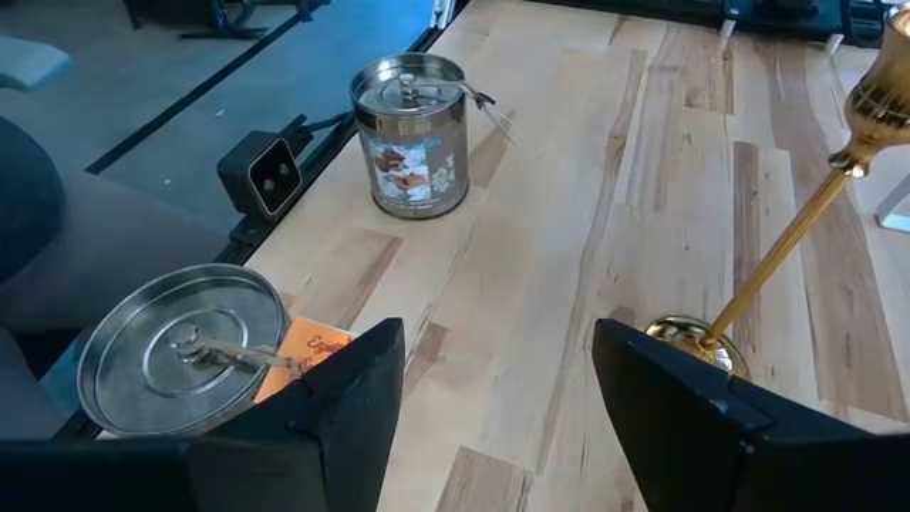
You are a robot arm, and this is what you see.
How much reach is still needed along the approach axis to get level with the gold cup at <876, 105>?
4.1 centimeters
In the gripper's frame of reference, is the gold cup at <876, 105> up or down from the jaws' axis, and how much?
up 5.0 centimeters
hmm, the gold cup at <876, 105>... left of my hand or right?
right
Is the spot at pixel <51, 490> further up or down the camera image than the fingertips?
down
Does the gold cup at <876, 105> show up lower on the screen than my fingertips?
no
